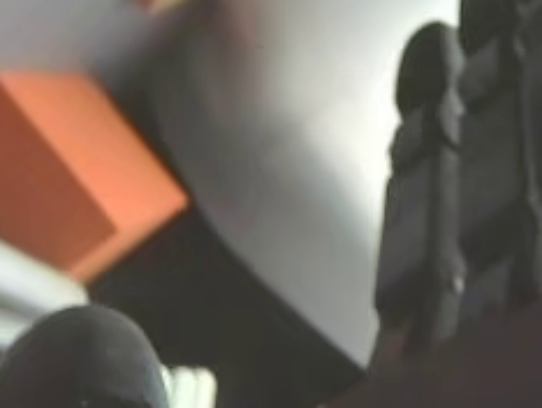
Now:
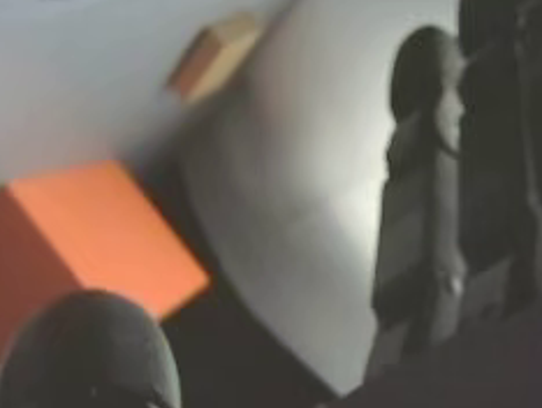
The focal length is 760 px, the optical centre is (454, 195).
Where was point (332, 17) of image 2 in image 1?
out of view
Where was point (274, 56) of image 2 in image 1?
out of view
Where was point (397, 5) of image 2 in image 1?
out of view
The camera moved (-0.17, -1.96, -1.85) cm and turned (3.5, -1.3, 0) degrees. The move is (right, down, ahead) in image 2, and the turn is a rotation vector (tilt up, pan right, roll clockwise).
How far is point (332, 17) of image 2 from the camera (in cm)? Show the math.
In image 1: out of view, so can't triangulate
Depth by eye ≈ 45.7 cm
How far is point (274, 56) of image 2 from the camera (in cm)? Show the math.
In image 1: out of view, so can't triangulate
Depth by eye ≈ 49.4 cm
